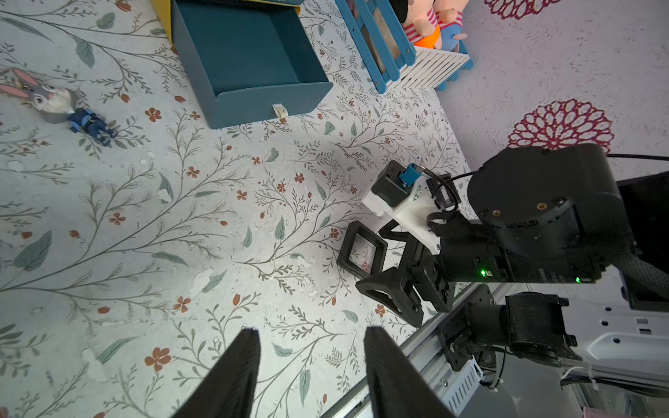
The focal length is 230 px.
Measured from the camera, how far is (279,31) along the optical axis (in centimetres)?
40.2

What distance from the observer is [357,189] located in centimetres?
41.5

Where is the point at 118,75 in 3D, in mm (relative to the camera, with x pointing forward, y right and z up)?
(271, -230, 143)

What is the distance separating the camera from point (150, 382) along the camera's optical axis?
0.21 meters

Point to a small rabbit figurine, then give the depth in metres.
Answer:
(54,103), 0.213 metres

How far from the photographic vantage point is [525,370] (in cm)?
49.6

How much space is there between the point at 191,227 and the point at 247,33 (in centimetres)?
30.4

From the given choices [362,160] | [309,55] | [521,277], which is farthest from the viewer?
[362,160]

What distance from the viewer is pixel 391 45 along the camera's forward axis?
49.7 centimetres

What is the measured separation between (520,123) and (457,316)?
495 mm

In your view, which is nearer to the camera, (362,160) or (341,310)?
(341,310)

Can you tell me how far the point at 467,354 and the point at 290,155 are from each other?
45.3cm

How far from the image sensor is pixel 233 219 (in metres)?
0.29

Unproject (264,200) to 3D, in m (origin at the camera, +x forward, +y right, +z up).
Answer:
(0.318, -0.073, 0.008)

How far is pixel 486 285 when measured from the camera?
50.7 cm

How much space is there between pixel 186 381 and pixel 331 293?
183 mm

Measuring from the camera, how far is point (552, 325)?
33.3 centimetres

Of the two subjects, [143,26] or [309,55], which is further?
[309,55]
